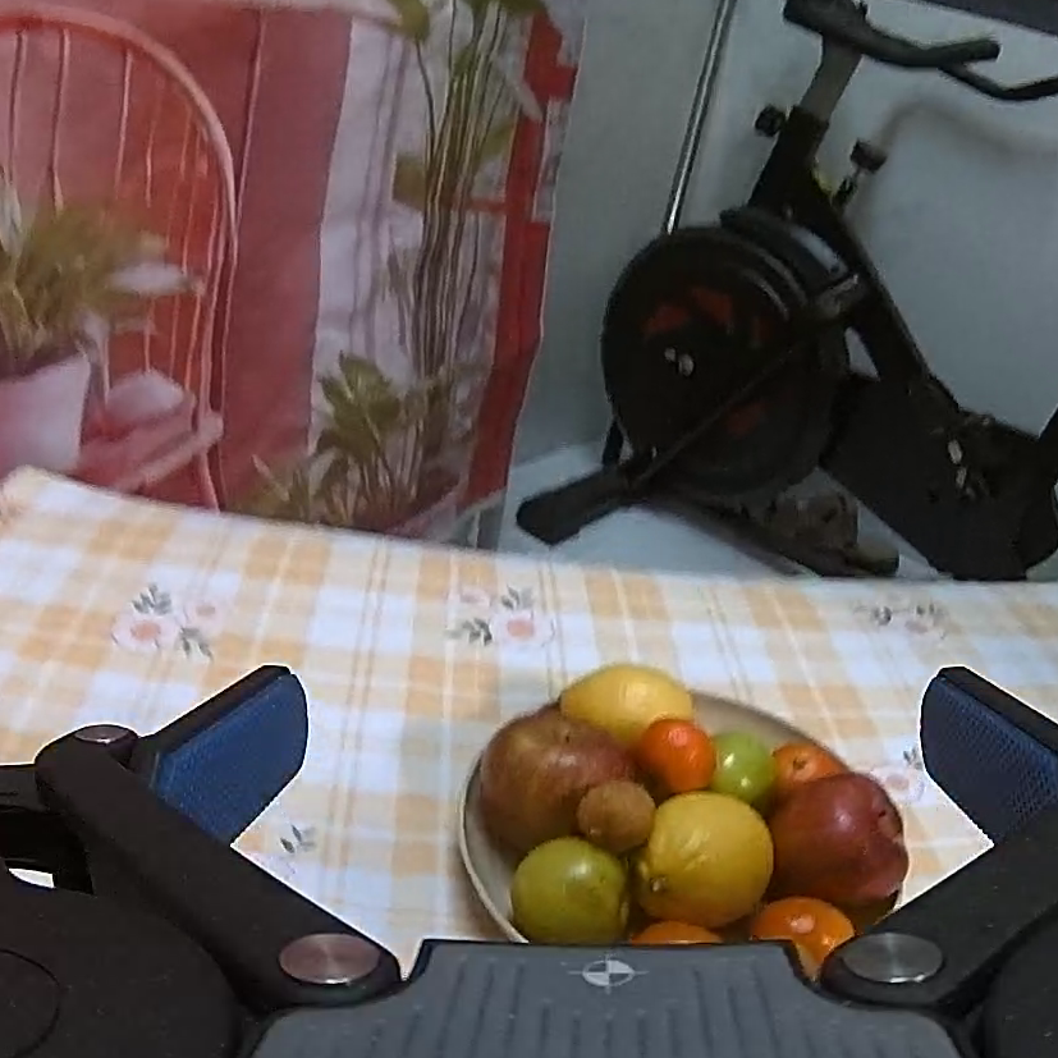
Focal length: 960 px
Which way must the camera pan, right or left, for the exercise bike near (x=740, y=395) to leave the frame without ever passing the middle? left
After a 90-degree counterclockwise rotation of the image, is the exercise bike near (x=740, y=395) positioned below or above the brown round fruit near (x=548, y=759)? above
A robot must accept the correct claim about distance to the camera. Which does it accept: the brown round fruit near (x=548, y=759) is nearer or the exercise bike near (x=740, y=395) is nearer? the brown round fruit is nearer
